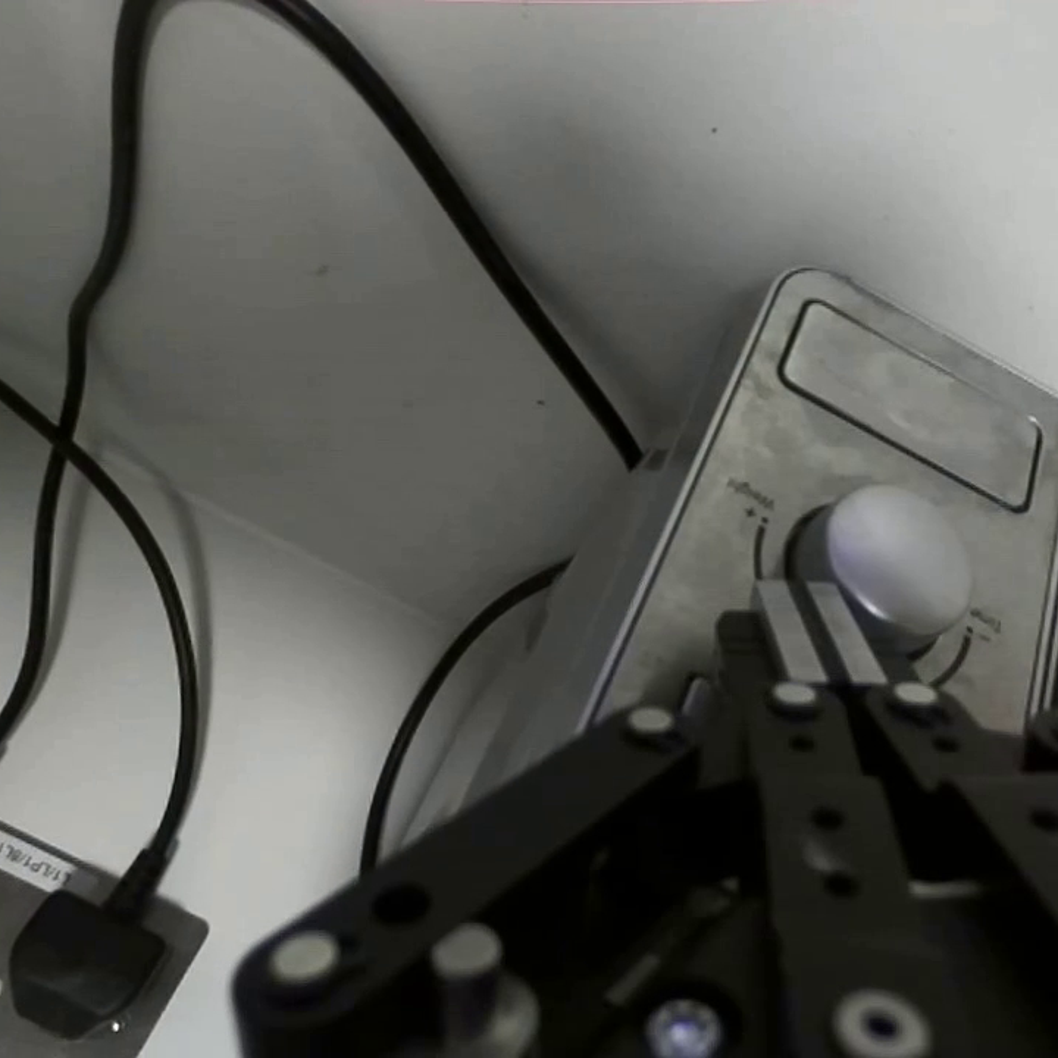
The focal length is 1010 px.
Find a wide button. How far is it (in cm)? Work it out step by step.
Location: (911, 406)
Endpoints: (790, 336), (1032, 470)
Apparent size = sqrt((1032 - 790)^2 + (470 - 336)^2) = 277 px
True size ≈ 6.0 cm
Distance = focal length * true size / apparent size = 1010 * 6.0 / 277 = 21.9 cm
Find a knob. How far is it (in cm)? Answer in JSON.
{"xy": [898, 560], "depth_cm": 17.9}
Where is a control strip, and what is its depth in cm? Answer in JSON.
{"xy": [826, 454], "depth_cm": 20.0}
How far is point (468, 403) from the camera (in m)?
0.343
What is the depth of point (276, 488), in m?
0.442
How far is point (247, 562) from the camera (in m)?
0.471
